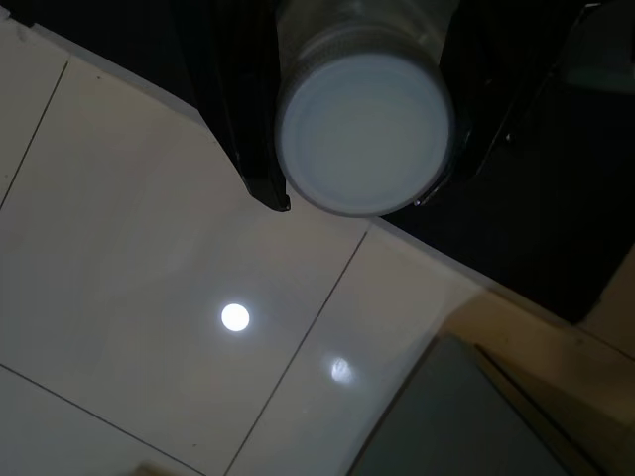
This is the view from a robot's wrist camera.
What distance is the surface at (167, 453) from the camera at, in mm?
785 mm
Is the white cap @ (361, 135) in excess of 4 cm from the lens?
Yes
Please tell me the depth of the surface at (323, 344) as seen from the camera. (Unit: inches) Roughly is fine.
29 in
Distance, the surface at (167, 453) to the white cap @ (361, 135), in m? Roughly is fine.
0.89 m
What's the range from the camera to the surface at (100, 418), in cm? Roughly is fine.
78 cm
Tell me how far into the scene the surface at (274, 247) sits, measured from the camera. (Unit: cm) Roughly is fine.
72 cm
